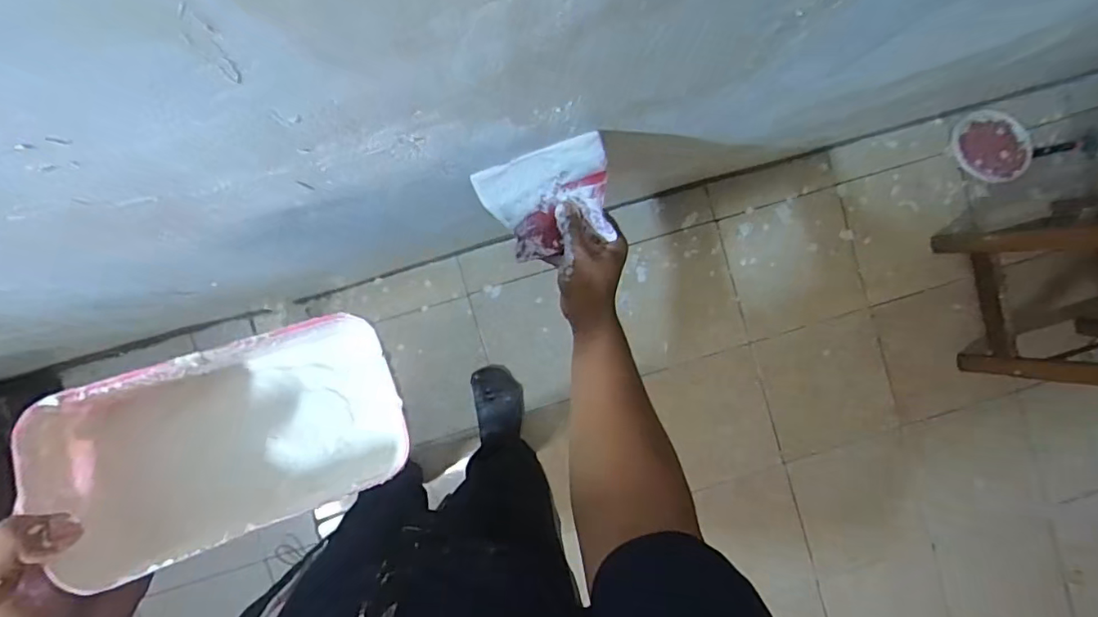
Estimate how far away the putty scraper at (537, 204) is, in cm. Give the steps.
Opposite edges: (478, 198), (606, 151)
Actual size ≈ 13.1 cm
Size in the image = √((606 - 478)² + (198 - 151)²) = 136 px
Focal length ≈ 540 px
Distance = focal length × actual size / size in the image = 540 × 13.1 / 136 = 52.0 cm
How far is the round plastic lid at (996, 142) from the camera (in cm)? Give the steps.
Opposite edges: (950, 146), (1033, 146)
Actual size ≈ 20.0 cm
Size in the image = 1033 - 950 = 83 px
Distance = focal length × actual size / size in the image = 540 × 20.0 / 83 = 130.1 cm
